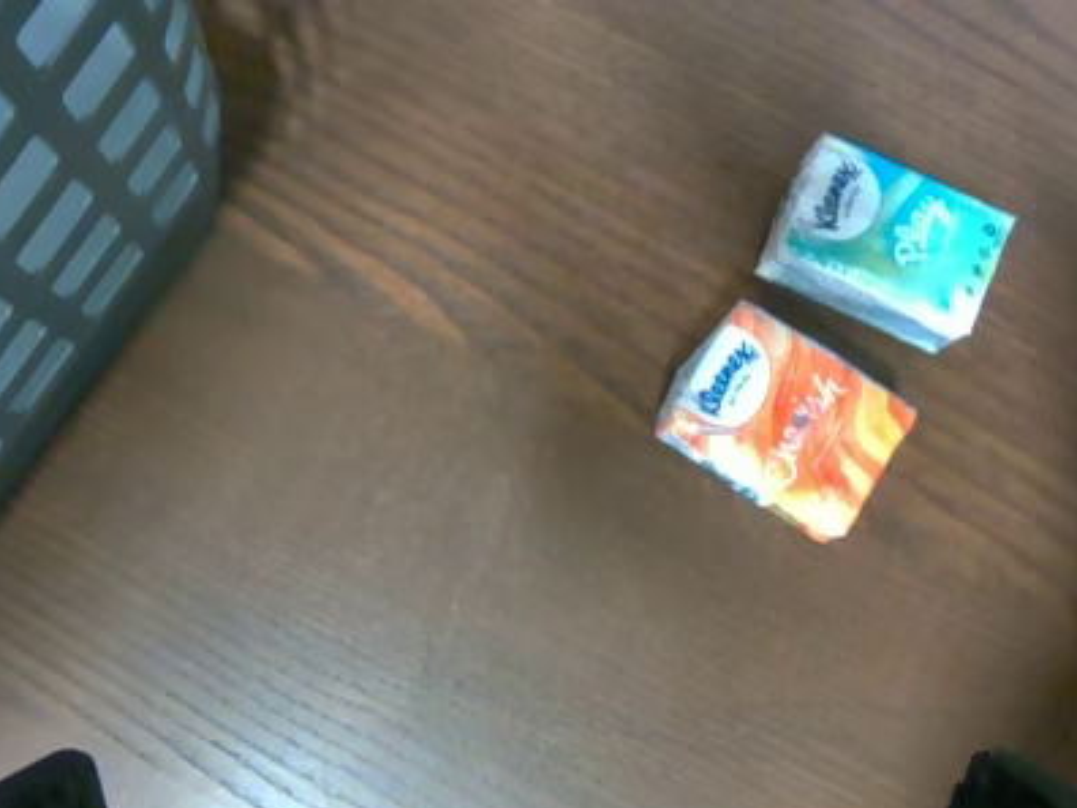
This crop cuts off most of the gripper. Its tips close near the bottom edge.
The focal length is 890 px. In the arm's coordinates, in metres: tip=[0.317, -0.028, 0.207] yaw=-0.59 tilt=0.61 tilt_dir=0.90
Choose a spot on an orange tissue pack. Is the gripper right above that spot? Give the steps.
Orange tissue pack: at (776, 417)
Going straight down, the gripper lands at: (480, 684)
Gap right in the picture ≈ 0.098 m
Gap up in the picture ≈ 0.091 m
Picture right, in the arm's axes = (cos(yaw), sin(yaw)) = (cos(-0.59), sin(-0.59)) = (0.831, -0.556)
Picture up, in the arm's axes = (-sin(yaw), cos(yaw)) = (0.556, 0.831)
Move = gap right × picture right + gap up × picture up = 0.098 × (0.831, -0.556) + 0.091 × (0.556, 0.831) = (0.132, 0.021) m
New position = tip + move = (0.317, -0.028) + (0.132, 0.021) = (0.449, -0.007) m
Distance to move = √(0.132² + 0.021²) = 0.134 m
Lined up (within 0.02 m)? 0.134 ≥ 0.02, so no
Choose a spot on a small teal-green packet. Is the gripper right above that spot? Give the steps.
Small teal-green packet: at (885, 243)
Going straight down, the gripper lands at: (480, 684)
Gap right in the picture ≈ 0.138 m
Gap up in the picture ≈ 0.152 m
Picture right, in the arm's axes = (cos(yaw), sin(yaw)) = (cos(-0.59), sin(-0.59)) = (0.831, -0.556)
Picture up, in the arm's axes = (-sin(yaw), cos(yaw)) = (0.556, 0.831)
Move = gap right × picture right + gap up × picture up = 0.138 × (0.831, -0.556) + 0.152 × (0.556, 0.831) = (0.199, 0.050) m
New position = tip + move = (0.317, -0.028) + (0.199, 0.050) = (0.516, 0.022) m
Distance to move = √(0.199² + 0.050²) = 0.205 m
Lined up (within 0.02 m)? 0.205 ≥ 0.02, so no
